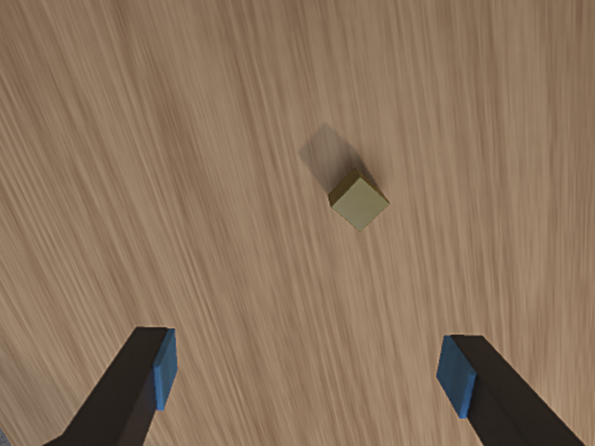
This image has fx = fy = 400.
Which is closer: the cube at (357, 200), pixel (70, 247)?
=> The cube at (357, 200).
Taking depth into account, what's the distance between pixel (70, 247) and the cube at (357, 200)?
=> Roughly 178 millimetres.
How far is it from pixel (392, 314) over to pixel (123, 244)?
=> Roughly 174 millimetres.
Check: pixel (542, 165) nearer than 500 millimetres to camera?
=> Yes.
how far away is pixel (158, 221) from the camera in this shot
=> Roughly 233 millimetres.
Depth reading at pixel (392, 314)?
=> Roughly 257 millimetres.
